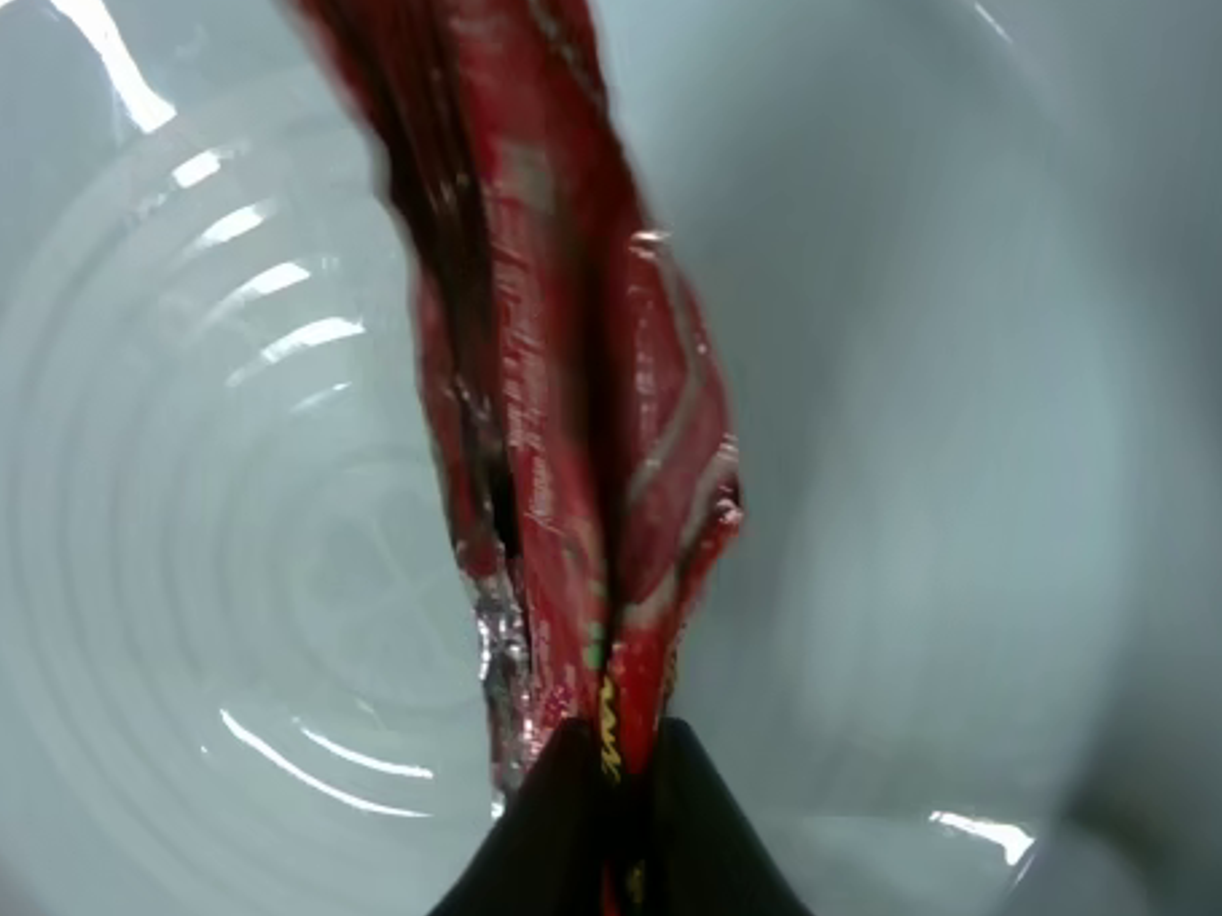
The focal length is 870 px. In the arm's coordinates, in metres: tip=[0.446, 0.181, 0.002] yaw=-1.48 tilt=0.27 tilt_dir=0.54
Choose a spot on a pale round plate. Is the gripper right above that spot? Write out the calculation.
Pale round plate: at (1070, 651)
Where the gripper would land: (624, 741)
Offset right in the picture ≈ 0.046 m
Offset up in the picture ≈ 0.014 m
Picture right, in the arm's axes = (cos(yaw), sin(yaw)) = (cos(-1.48), sin(-1.48)) = (0.091, -0.996)
Picture up, in the arm's axes = (-sin(yaw), cos(yaw)) = (0.996, 0.091)
Move = offset right * picture right + offset up * picture up = 0.046 * (0.091, -0.996) + 0.014 * (0.996, 0.091) = (0.018, -0.045) m
New position = tip + move = (0.446, 0.181) + (0.018, -0.045) = (0.464, 0.136) m
Distance to move = sqrt(0.018^2 + (-0.045)^2) = 0.048 m
Lined up (within 0.02 m)? 0.048 >= 0.02, so no
